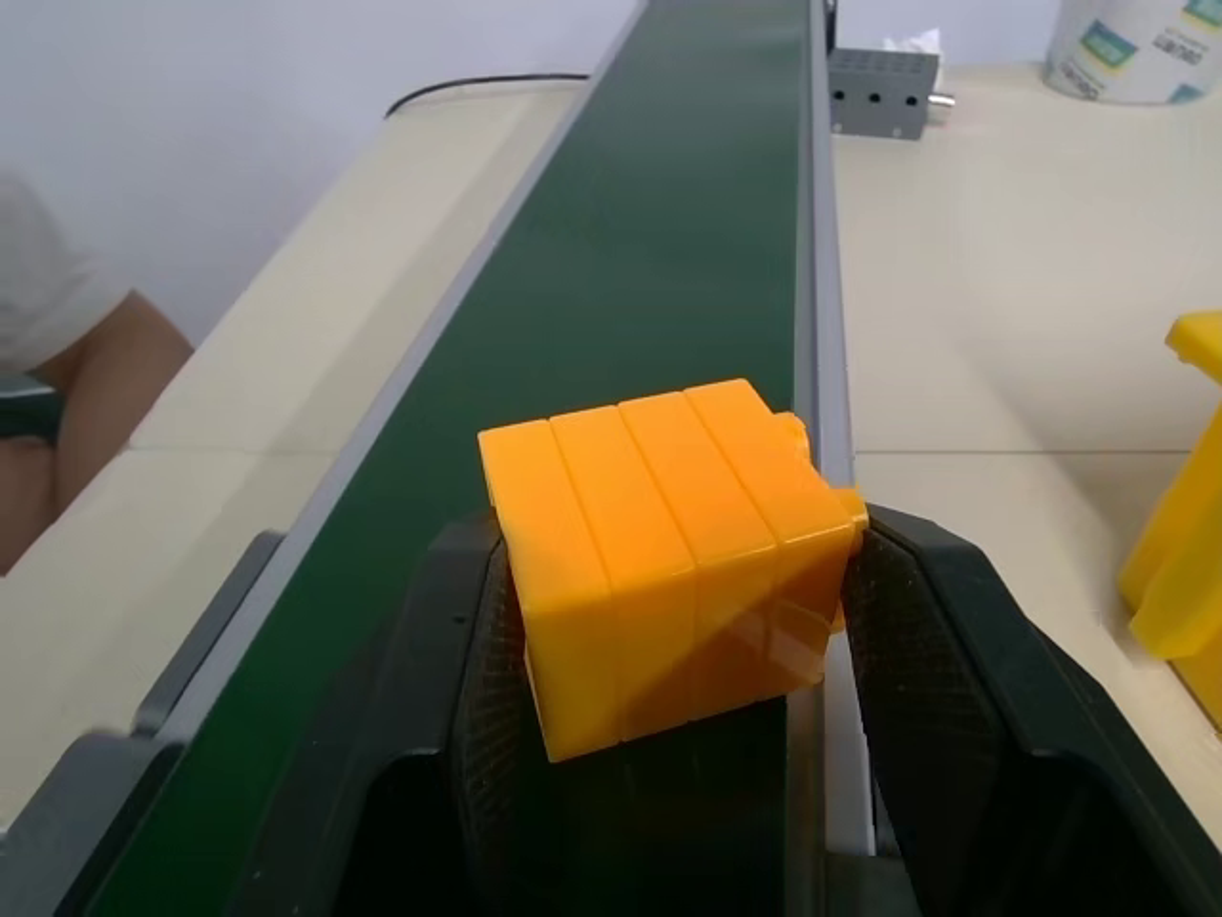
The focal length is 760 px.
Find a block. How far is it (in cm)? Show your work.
Position in the image: (659, 554)
Edges: (517, 597), (866, 519)
Apparent span = sqrt((866 - 517)^2 + (597 - 519)^2) = 358 px
Actual span: about 4.2 cm
Distance from the camera = focal length * actual span / apparent span = 760 * 4.2 / 358 = 8.9 cm
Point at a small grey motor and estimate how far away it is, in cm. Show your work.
Position in the image: (883, 86)
Edges: (876, 135), (883, 50)
Apparent span = sqrt((883 - 876)^2 + (135 - 50)^2) = 85 px
Actual span: about 4.9 cm
Distance from the camera = focal length * actual span / apparent span = 760 * 4.9 / 85 = 43.8 cm
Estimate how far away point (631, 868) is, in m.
0.08
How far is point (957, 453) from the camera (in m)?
0.24
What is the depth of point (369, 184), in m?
0.43
